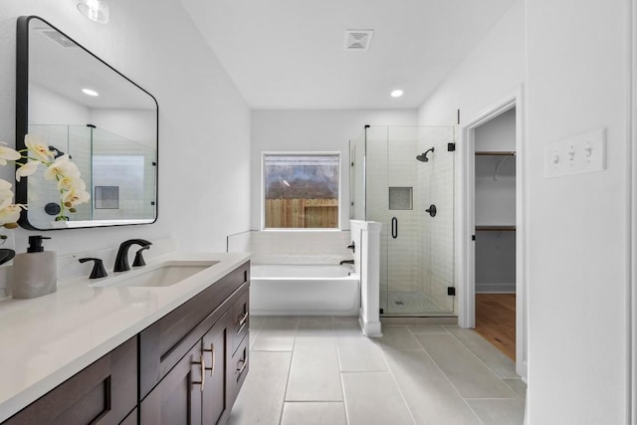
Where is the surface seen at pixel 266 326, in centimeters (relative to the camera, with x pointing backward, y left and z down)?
(-279, 51, 113)

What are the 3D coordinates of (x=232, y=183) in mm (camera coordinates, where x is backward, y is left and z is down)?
(-3223, 979, -328)

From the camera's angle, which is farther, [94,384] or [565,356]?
[565,356]

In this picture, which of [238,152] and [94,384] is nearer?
[94,384]

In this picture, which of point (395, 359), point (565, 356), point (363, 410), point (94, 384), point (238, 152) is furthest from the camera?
point (238, 152)

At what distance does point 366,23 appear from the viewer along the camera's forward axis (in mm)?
2215

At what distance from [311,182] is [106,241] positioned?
3.06 m

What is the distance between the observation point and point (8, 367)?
49cm

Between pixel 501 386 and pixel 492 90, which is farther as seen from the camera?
pixel 492 90

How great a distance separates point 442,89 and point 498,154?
106cm

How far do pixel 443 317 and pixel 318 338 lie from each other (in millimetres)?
1336

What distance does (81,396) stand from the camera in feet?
1.81

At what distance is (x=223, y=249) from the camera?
2867mm

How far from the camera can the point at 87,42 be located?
1.23 m

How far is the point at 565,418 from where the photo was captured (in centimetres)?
100

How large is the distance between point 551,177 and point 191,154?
2.19 metres

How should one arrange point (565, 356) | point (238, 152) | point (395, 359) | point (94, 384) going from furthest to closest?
point (238, 152) → point (395, 359) → point (565, 356) → point (94, 384)

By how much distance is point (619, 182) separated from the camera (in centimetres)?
82

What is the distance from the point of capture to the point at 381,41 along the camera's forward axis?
244 cm

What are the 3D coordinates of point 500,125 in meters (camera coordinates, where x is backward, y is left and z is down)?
(-3.58, -2.29, -1.09)

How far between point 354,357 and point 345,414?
2.08ft

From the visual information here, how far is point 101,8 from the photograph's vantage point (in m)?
1.28

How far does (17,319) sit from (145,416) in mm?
403
